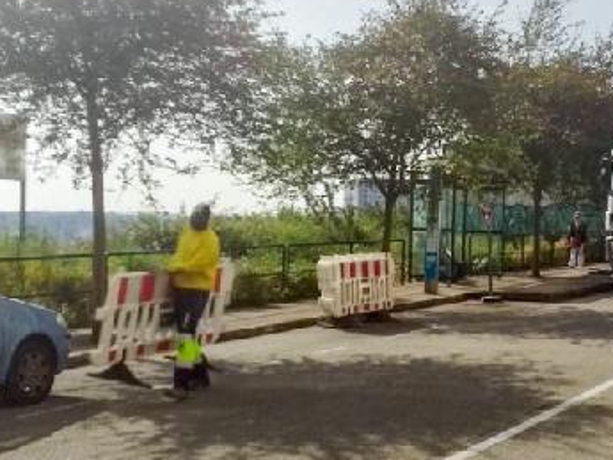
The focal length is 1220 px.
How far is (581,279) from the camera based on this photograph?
3147 centimetres

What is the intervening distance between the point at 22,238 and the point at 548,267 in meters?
22.9

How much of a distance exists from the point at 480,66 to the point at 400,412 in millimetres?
15357

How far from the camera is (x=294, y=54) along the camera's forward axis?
2431 centimetres

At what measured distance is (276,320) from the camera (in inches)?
747

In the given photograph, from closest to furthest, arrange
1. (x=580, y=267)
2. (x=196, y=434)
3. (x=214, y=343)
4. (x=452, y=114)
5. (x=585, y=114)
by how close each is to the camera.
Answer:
(x=196, y=434) → (x=214, y=343) → (x=452, y=114) → (x=585, y=114) → (x=580, y=267)

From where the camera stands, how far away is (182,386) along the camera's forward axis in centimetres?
1163

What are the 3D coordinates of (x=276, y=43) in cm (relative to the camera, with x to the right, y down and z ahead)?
(-42, -262, 1721)

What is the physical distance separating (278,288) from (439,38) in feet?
20.0

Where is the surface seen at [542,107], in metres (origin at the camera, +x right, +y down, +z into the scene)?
(6.35, -3.30, 32.67)

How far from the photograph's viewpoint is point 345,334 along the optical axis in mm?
18023

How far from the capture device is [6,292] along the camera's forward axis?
17578 mm

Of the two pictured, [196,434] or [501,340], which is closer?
[196,434]

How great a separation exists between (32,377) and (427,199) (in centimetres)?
1626

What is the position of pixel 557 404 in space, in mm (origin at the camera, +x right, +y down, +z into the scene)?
(2274, 1581, 11004)

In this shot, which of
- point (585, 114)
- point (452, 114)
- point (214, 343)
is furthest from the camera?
point (585, 114)

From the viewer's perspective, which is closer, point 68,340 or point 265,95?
point 68,340

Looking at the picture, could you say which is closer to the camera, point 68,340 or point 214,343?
point 68,340

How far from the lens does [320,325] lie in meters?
19.3

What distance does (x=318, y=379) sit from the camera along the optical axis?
1282 cm

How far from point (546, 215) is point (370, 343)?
78.3 feet

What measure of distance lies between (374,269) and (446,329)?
1798 mm

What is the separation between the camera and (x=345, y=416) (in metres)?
10.3
